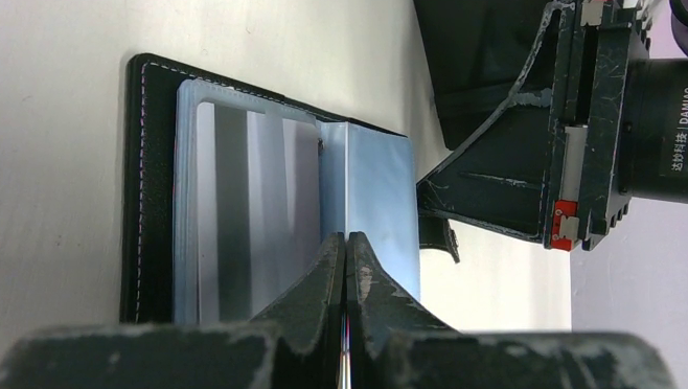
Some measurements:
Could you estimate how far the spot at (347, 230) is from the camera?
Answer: 0.185 m
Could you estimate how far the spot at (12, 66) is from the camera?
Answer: 0.105 m
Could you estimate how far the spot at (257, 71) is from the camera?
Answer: 0.167 m
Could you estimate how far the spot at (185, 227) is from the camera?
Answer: 0.129 m
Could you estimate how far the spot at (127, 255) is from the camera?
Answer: 0.124 m
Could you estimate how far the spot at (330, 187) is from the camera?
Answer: 0.188 m
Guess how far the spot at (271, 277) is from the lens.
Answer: 0.156 m
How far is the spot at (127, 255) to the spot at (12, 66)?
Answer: 0.053 m
